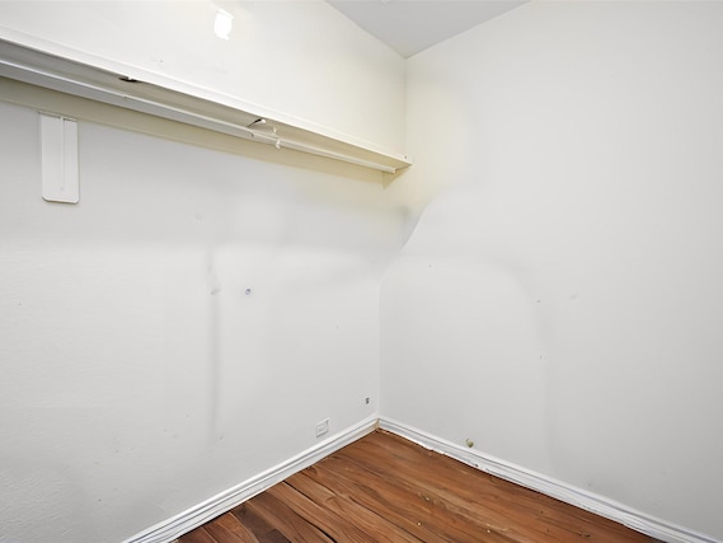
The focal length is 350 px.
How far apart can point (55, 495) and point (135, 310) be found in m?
0.66

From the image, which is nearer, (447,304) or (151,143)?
(151,143)

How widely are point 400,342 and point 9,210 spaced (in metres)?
1.96

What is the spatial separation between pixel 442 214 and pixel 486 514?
1.57 m

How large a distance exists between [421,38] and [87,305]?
7.24 feet

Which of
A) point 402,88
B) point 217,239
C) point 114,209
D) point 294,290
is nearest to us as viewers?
point 114,209

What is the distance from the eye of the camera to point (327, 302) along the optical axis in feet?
6.84

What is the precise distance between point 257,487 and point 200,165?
1581 mm

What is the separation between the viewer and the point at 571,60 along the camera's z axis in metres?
1.66

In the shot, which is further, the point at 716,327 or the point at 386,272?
the point at 386,272

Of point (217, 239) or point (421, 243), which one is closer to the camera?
point (217, 239)

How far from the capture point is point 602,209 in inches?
62.2

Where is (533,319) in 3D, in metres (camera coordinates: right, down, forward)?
(0.89, 0.25, 1.79)

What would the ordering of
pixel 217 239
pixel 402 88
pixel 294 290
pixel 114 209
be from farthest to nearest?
pixel 402 88 → pixel 294 290 → pixel 217 239 → pixel 114 209

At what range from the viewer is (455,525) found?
1553 millimetres

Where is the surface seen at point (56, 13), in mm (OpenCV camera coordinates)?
(-950, -805, 1105)

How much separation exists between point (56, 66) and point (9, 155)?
318mm

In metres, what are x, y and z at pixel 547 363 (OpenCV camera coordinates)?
(0.94, 0.46, 1.75)

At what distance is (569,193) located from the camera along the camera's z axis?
1.67 meters

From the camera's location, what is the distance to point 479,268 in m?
1.97

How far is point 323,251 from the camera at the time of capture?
205cm

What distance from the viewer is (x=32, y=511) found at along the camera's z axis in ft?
3.88

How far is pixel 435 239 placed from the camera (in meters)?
2.16
